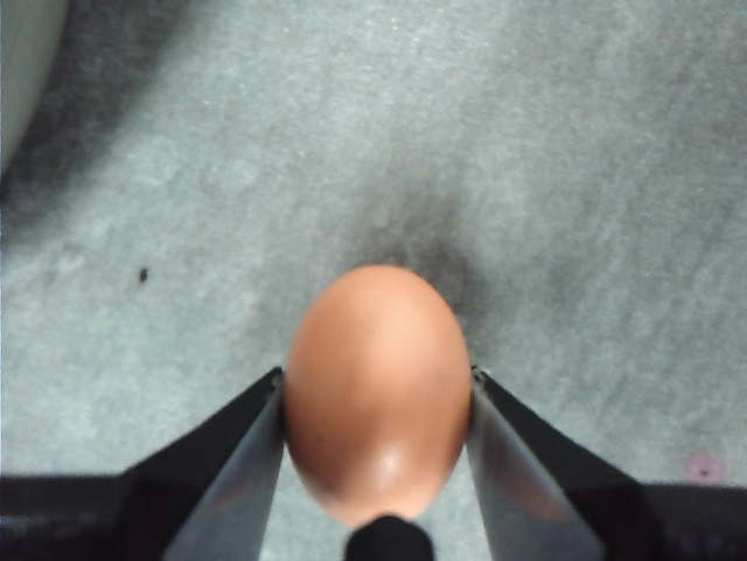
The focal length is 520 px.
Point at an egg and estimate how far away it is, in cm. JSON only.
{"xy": [377, 386], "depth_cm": 10.1}
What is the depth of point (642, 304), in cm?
13.7
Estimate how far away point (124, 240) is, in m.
0.147
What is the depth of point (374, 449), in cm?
10.0
